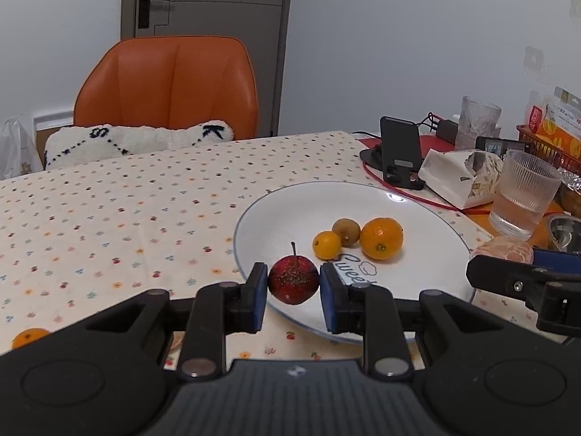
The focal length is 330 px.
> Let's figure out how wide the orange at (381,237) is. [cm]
roughly 3.9 centimetres
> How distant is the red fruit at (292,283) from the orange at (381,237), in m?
roughly 0.161 metres
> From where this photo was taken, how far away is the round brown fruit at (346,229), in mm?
roughly 299 millimetres
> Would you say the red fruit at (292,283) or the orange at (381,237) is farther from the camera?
the orange
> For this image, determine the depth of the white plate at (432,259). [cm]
roughly 28.7 centimetres
